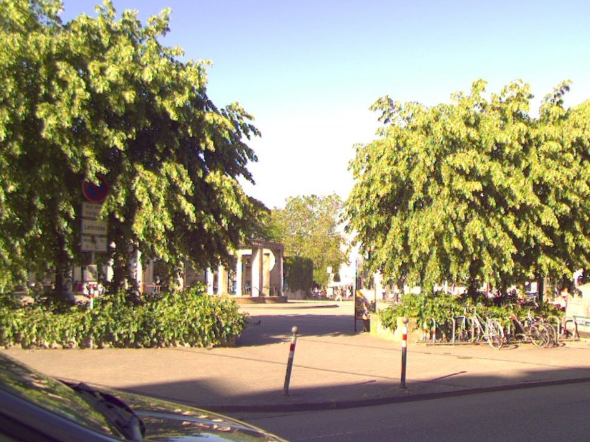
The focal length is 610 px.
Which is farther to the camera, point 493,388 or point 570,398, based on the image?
point 493,388

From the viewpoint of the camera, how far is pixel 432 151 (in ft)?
53.3

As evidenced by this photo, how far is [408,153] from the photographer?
1755 centimetres

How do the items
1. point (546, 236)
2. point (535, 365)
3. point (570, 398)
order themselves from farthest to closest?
point (546, 236) → point (535, 365) → point (570, 398)

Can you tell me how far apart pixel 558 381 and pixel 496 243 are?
6.08 metres

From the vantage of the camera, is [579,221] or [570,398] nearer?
[570,398]

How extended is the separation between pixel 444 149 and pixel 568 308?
5.90 m

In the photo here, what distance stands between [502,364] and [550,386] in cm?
182

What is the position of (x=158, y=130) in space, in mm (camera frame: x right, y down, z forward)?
(-2993, -1901, 13955)

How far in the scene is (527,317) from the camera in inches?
610

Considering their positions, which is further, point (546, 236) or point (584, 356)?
point (546, 236)

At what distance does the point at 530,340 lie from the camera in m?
15.8

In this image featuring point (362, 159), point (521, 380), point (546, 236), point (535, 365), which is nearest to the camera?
point (521, 380)

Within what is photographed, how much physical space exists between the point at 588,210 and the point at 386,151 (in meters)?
6.16

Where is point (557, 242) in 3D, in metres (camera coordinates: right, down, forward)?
(7.79, 0.60, 17.87)

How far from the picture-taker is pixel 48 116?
473 inches

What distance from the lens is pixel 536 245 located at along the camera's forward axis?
1702 cm

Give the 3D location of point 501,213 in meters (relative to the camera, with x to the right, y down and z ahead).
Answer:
(5.51, -0.18, 16.15)

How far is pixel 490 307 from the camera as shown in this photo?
16.3 meters

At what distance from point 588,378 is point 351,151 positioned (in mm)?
9166

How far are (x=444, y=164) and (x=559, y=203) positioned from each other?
3.43 meters

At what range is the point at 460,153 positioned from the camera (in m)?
15.3

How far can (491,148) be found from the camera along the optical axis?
16854 millimetres
